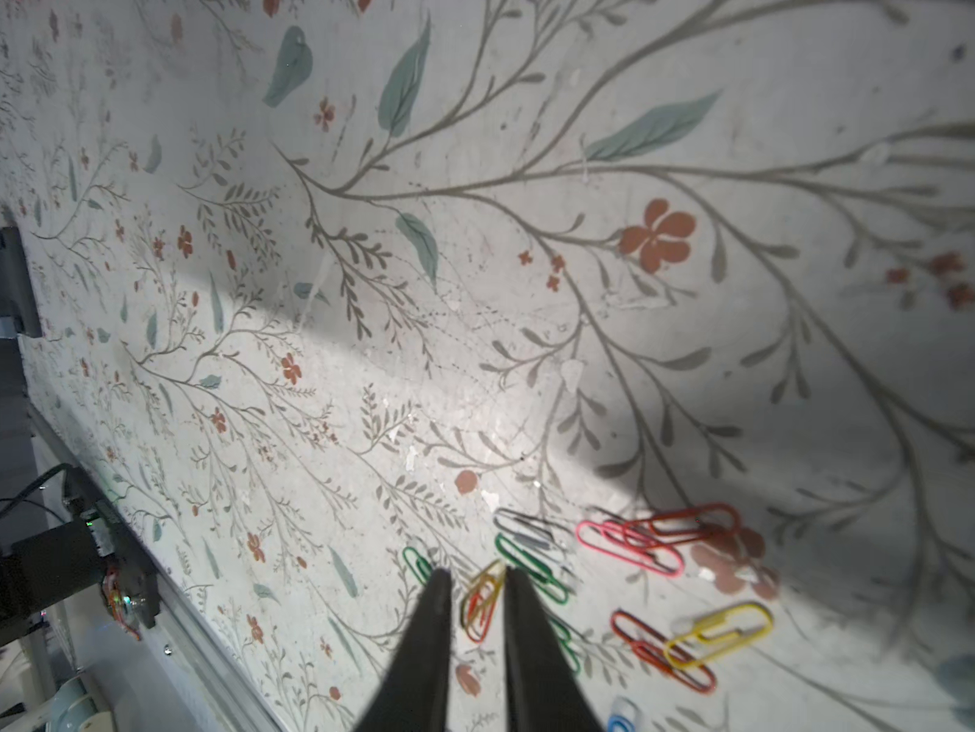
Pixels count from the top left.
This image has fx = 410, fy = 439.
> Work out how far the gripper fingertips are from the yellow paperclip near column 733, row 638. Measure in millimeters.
Approx. 65 mm.
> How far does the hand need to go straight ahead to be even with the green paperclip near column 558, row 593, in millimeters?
Approx. 23 mm.
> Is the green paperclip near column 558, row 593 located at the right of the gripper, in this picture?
Yes.
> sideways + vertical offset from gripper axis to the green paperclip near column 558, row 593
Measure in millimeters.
Right by 24 mm and down by 32 mm.
